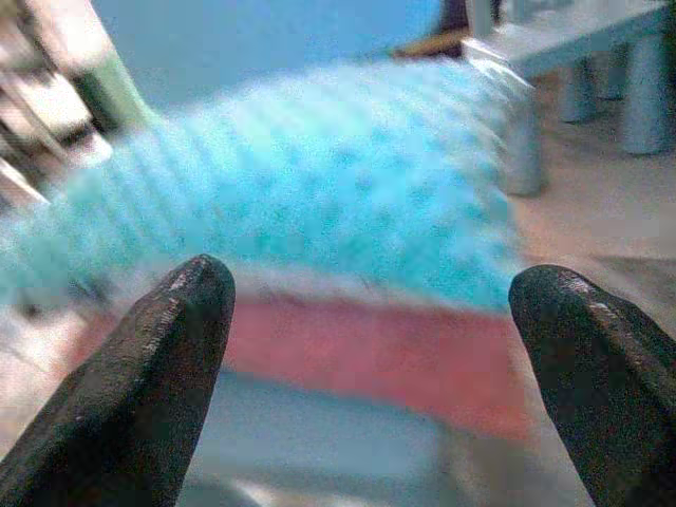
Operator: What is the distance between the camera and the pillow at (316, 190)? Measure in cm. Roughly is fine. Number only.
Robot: 20
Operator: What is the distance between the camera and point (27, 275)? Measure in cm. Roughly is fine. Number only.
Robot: 31
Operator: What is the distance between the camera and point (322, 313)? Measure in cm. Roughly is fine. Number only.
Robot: 25
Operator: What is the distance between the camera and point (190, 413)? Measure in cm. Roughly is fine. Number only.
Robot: 8
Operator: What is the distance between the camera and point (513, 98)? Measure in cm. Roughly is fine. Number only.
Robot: 27
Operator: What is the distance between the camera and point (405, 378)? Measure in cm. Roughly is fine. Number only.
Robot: 24
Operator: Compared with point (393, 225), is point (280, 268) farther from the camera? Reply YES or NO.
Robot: YES.
